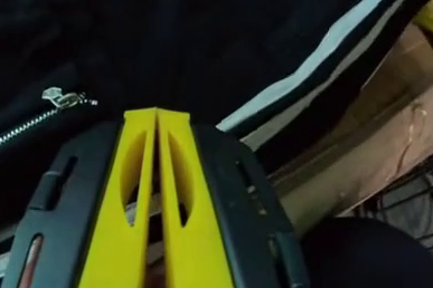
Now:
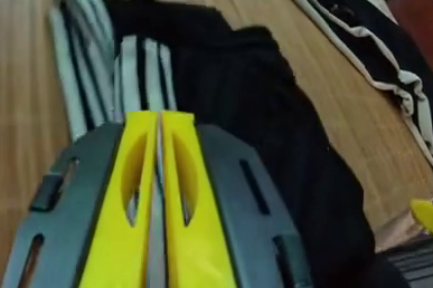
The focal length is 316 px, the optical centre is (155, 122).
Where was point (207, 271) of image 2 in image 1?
moved
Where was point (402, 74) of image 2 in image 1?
out of view
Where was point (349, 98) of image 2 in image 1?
out of view
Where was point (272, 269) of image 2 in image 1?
on the gripper
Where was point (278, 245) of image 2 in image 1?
on the gripper
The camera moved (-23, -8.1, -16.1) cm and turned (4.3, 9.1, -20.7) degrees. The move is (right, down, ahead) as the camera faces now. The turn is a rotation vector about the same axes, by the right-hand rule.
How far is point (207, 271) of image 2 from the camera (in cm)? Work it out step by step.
In image 1: it moved, so can't triangulate
Estimated depth ≈ 6.8 cm
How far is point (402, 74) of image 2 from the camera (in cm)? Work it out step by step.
In image 1: out of view, so can't triangulate
Estimated depth ≈ 56.8 cm
